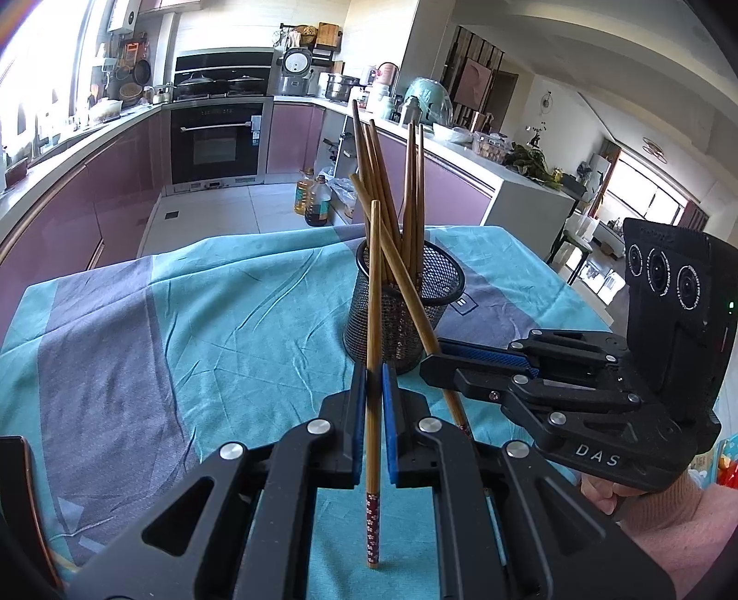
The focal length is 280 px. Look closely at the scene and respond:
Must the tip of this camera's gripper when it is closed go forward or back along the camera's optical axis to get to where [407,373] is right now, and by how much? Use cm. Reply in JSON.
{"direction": "forward", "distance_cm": 12.6}

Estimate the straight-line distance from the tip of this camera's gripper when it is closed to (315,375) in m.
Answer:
0.117

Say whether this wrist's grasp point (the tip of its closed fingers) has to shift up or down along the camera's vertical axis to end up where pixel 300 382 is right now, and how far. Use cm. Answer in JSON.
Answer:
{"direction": "down", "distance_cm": 3.5}

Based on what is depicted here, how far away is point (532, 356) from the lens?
135mm

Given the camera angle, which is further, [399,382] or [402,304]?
[399,382]

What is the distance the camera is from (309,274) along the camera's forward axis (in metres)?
0.324

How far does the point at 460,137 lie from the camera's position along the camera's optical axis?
1.001 meters

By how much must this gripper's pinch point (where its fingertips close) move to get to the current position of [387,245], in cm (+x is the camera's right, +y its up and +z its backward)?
(0.8, 6.1, -0.6)

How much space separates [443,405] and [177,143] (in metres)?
2.390

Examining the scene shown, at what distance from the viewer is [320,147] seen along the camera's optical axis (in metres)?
1.921

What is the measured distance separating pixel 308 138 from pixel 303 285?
2.241m

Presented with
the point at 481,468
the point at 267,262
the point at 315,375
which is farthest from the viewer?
the point at 267,262

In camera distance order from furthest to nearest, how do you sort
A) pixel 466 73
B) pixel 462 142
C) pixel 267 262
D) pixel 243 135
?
pixel 466 73 > pixel 243 135 > pixel 462 142 > pixel 267 262

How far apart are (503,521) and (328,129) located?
215.5 centimetres

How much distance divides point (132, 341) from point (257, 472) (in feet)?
0.762

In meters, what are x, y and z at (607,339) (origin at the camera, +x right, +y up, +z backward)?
(0.158, -0.027, -0.140)

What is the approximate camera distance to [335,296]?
310mm

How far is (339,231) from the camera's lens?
1.298 ft

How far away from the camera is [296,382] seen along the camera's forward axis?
224 millimetres

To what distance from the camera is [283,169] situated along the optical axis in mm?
2179

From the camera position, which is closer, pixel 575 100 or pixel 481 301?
pixel 481 301

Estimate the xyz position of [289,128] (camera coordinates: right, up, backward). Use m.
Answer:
(-0.655, 1.372, -1.931)

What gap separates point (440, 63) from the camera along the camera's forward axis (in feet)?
4.591

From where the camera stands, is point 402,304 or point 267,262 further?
point 267,262

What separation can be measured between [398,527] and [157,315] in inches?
10.94

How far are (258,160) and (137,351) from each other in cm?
228.9

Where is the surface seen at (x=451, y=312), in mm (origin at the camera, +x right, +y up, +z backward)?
(96, -16, -334)
